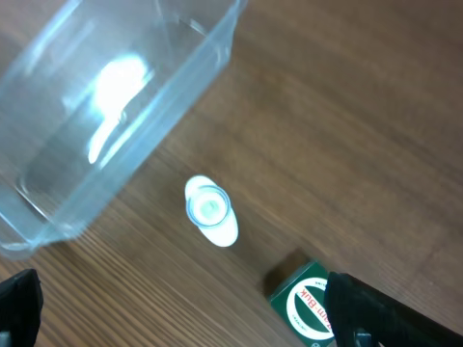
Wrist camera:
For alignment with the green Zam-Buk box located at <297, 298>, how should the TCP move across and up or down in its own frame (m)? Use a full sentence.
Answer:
The horizontal and vertical correction to target the green Zam-Buk box is 0.101 m right and 0.163 m down.
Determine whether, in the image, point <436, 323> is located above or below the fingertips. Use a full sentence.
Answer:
In the image, point <436, 323> is below the fingertips.
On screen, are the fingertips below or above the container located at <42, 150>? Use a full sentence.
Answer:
In the shot, the fingertips are below the container located at <42, 150>.
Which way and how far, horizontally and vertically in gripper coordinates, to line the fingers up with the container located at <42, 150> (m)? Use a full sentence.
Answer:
To line the gripper up with the container located at <42, 150> in its own frame, it should move 0.182 m left and 0.062 m down.
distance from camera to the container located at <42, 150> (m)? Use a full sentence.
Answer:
Judging by eye, the container located at <42, 150> is 0.379 m from the camera.
